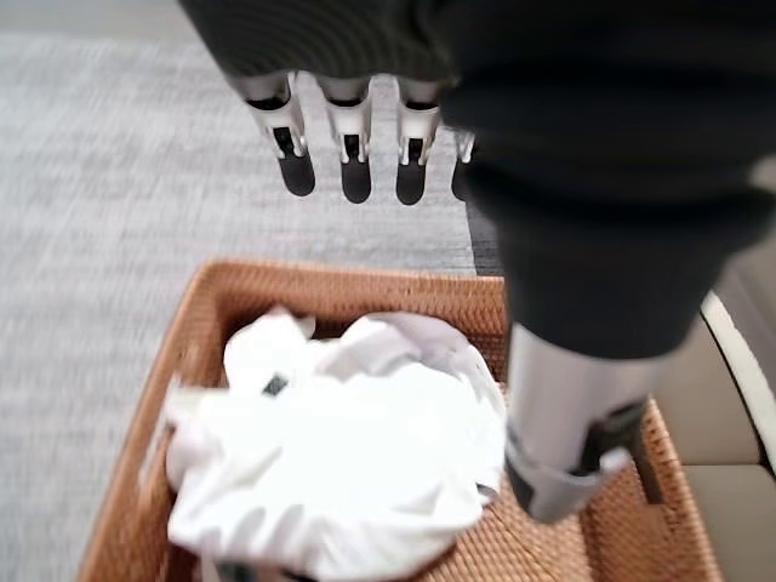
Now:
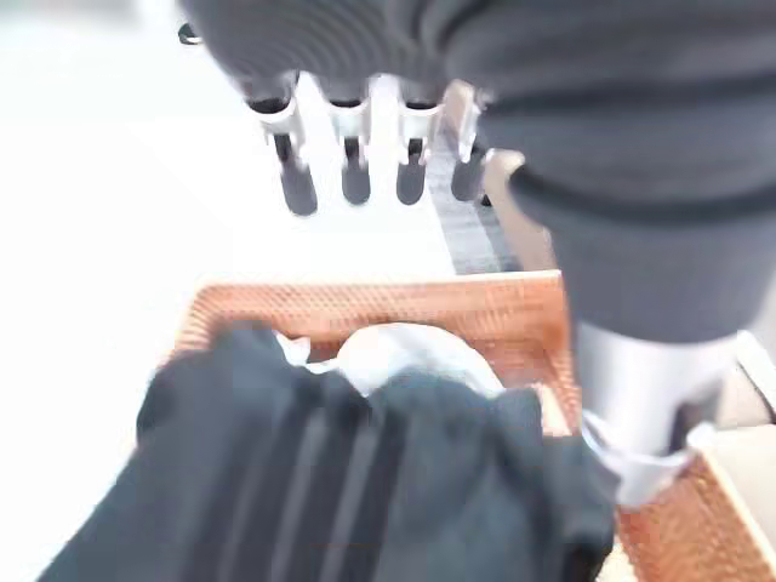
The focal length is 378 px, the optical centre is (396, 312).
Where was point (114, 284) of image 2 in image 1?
[149, 212]
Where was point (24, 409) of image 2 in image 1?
[63, 319]
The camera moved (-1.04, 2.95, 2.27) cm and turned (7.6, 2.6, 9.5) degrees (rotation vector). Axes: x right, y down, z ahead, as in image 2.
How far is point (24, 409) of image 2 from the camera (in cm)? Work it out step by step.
In image 1: (63, 319)
Lens distortion: small
Without the rotation = (63, 319) rotated by (-7.6, -2.6, -9.5) degrees = (34, 431)
Disparity in y = 431 - 409 = 22 px
Pixels from centre = 431 - 312 = 119 px
Depth = (focal length * move down - pixels from centre * move ahead) / disparity = (378 * 2.95 - 119 * 2.27) / 22 = (1115.1 - 270.13) / 22 = 844.97 / 22 = 38.4 cm
